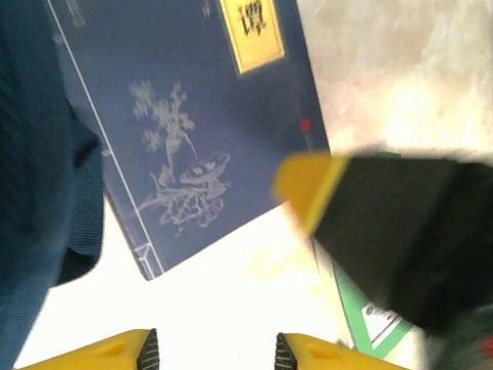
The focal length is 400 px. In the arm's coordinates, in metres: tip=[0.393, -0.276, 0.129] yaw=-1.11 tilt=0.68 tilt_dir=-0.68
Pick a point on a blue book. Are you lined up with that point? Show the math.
Blue book: pixel (184, 52)
Going straight down, the gripper lands at: (83, 249)
Gap right in the image ≈ 0.057 m
Gap up in the image ≈ 0.087 m
Image right, in the arm's axes = (cos(yaw), sin(yaw)) = (cos(-1.11), sin(-1.11)) = (0.445, -0.896)
Image up, in the arm's axes = (-sin(yaw), cos(yaw)) = (0.896, 0.445)
Move = gap right × image right + gap up × image up = 0.057 × (0.445, -0.896) + 0.087 × (0.896, 0.445) = (0.103, -0.012) m
New position = tip + move = (0.393, -0.276) + (0.103, -0.012) = (0.496, -0.288) m
Length of the move = √(0.103² + (-0.012)²) = 0.104 m
Lined up (within 0.02 m)? 0.104 ≥ 0.02, so no
